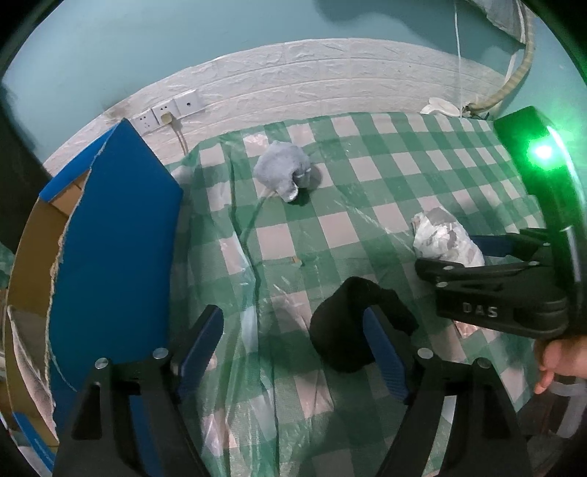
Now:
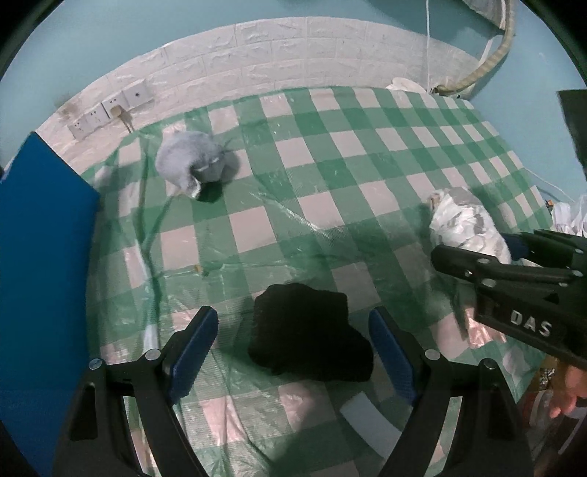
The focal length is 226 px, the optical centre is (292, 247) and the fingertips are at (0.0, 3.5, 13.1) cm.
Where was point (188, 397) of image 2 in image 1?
[282, 373]
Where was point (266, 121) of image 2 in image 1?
[338, 140]
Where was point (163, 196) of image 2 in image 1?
[255, 197]
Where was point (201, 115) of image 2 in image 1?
[280, 129]
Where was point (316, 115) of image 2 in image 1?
[379, 138]
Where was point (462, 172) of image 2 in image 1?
[495, 189]
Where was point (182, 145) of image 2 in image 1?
[285, 154]
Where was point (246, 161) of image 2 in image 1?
[327, 174]
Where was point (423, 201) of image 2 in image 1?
[466, 213]
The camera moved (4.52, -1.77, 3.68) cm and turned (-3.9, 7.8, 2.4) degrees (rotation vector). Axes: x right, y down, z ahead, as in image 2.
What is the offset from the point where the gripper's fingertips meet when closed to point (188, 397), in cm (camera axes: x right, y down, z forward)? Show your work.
Match in image 1: (282, 373)
Lens distortion: too large to triangulate
Depth by eye ≈ 11.3 cm
Right of the camera ≈ -6.8 cm
Down from the camera ≈ 10.0 cm
From the fingertips = (right, down, depth) - fingertips = (-6.8, 10.0, 11.3) - (0.0, 3.5, 13.1) = (-6.8, 6.5, -1.8) cm
Between the fingers? no
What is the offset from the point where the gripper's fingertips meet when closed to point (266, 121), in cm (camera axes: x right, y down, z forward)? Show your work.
Match in image 1: (338, 140)
Lens distortion: too large to triangulate
Depth by eye ≈ 21.2 cm
Right of the camera ≈ -2.8 cm
Down from the camera ≈ -13.3 cm
From the fingertips = (right, down, depth) - fingertips = (-2.8, -13.3, 21.2) - (0.0, 3.5, 13.1) = (-2.8, -16.8, 8.1) cm
Between the fingers? no
